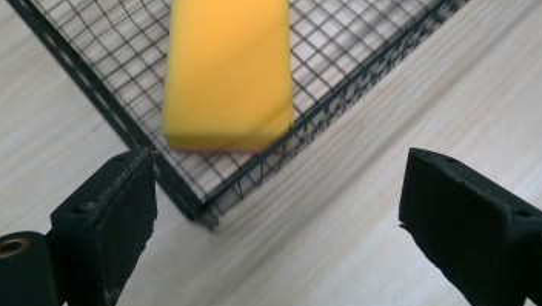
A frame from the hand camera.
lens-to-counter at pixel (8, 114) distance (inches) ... 7.9
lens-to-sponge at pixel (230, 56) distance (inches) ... 7.2
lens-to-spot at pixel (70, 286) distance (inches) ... 2.5
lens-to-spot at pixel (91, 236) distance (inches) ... 2.4
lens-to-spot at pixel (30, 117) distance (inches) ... 7.9
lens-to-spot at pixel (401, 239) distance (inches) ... 7.6
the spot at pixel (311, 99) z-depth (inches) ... 8.4
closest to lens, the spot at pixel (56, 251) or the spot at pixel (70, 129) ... spot at pixel (56, 251)
